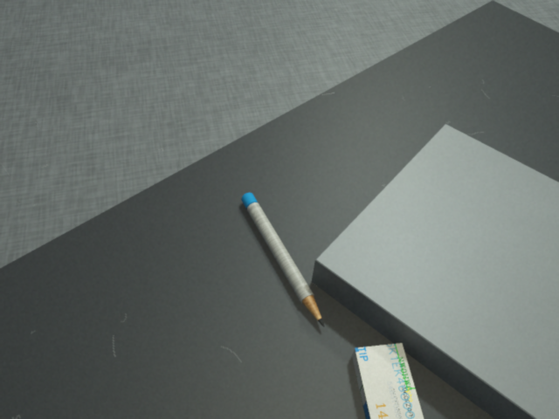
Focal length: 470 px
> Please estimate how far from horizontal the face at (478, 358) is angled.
0 deg
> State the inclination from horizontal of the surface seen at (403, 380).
0 deg
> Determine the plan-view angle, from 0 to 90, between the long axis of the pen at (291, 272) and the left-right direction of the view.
63 deg
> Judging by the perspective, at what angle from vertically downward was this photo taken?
38 deg
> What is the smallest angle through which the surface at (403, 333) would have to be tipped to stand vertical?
0 deg
